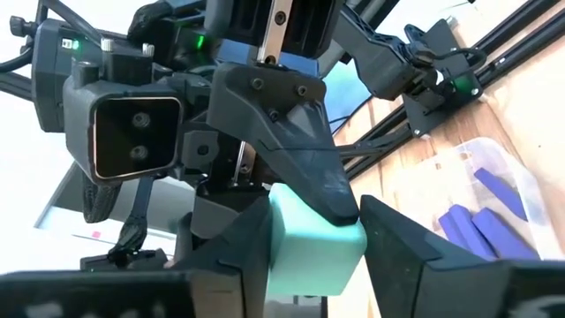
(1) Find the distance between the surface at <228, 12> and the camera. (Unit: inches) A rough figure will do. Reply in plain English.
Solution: Looking through the camera, the surface at <228, 12> is about 5 in away.
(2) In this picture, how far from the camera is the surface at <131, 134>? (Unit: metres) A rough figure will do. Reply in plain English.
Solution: In this image, the depth of the surface at <131, 134> is roughly 0.13 m.
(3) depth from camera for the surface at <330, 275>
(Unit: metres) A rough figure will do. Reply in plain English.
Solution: From the lens, the surface at <330, 275> is about 0.10 m away.
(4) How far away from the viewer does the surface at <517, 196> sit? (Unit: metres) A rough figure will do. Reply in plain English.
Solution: Looking through the camera, the surface at <517, 196> is about 0.32 m away.
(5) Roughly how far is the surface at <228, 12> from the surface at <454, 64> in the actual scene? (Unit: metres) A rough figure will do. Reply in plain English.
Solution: Between the surface at <228, 12> and the surface at <454, 64>, the distance is 0.43 m.
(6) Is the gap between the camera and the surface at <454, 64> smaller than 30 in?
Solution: yes
